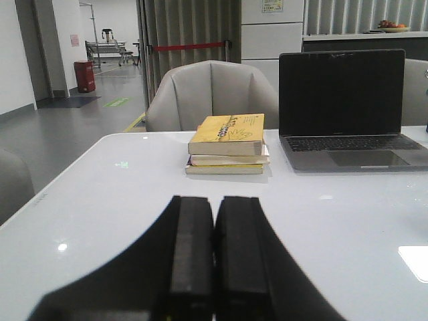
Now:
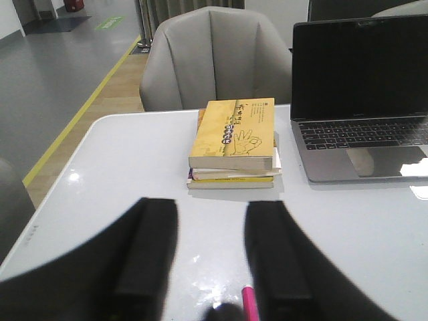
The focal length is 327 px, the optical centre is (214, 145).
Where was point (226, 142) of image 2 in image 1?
[221, 135]
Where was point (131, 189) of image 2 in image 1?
[134, 174]
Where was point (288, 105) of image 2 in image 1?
[276, 129]
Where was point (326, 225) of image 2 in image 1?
[309, 194]
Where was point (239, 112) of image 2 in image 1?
[234, 121]
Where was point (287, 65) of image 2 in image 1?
[275, 105]
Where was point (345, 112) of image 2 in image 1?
[326, 130]
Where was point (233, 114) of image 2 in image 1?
[228, 122]
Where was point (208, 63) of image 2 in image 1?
[208, 105]
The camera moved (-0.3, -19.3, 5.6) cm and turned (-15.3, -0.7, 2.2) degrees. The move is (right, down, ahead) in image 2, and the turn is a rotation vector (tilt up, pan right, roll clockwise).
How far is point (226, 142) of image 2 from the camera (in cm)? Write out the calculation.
In image 1: (221, 135)
Lens distortion: small
Corrected for the turn = (221, 135) rotated by (15.3, 0.7, -2.2) degrees = (223, 44)
Shift in y = 44 - 142 = -98 px
Pixels from centre = 44 - 145 = -101 px
Depth = (focal length * move down - pixels from centre * move ahead) / shift = (327 * (-19.3) - (-101) * 5.6) / (-98) = (-6311.1 - (-565.6)) / (-98) = -5745.5 / (-98) = 58.6 cm
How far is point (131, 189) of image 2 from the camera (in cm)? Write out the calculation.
In image 1: (134, 174)
Lens distortion: small
Corrected for the turn = (134, 174) rotated by (15.3, 0.7, -2.2) degrees = (137, 89)
Shift in y = 89 - 189 = -100 px
Pixels from centre = 89 - 145 = -56 px
Depth = (focal length * move down - pixels from centre * move ahead) / shift = (327 * (-19.3) - (-56) * 5.6) / (-100) = (-6311.1 - (-313.6)) / (-100) = -5997.5 / (-100) = 60.0 cm
